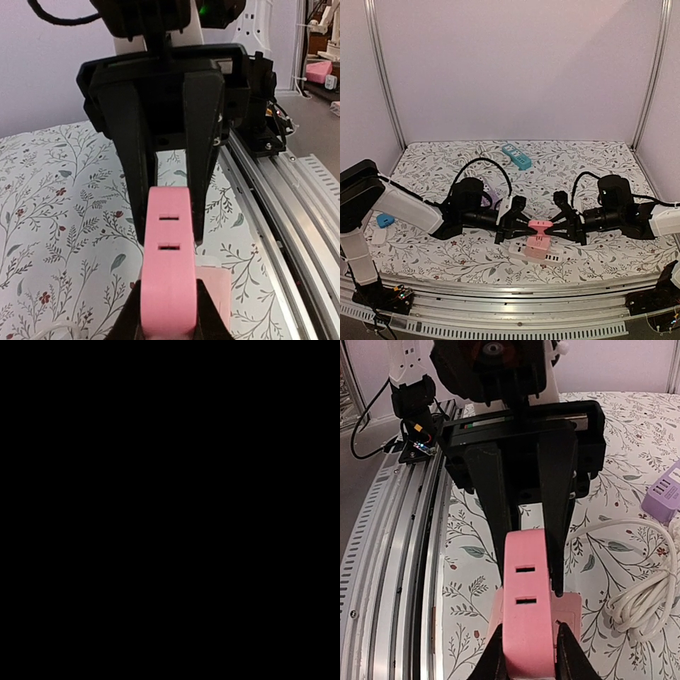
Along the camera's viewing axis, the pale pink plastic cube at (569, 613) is 14.0 centimeters out.
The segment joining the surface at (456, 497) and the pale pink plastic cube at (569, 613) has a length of 26.4 centimeters.
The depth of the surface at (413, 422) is 44.2 centimeters.
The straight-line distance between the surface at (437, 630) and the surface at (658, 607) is 23.8 centimeters.
